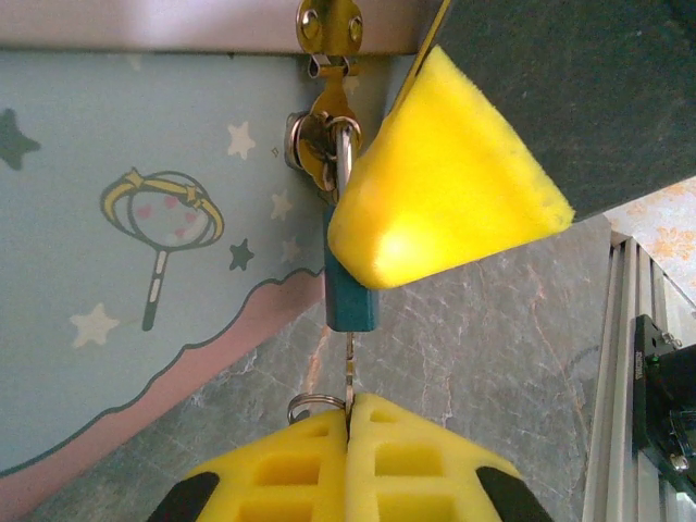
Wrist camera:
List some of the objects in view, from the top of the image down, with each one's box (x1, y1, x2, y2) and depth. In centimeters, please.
yellow sponge: [328, 47, 573, 289], 6.8 cm
teal padlock: [324, 206, 378, 332], 8.2 cm

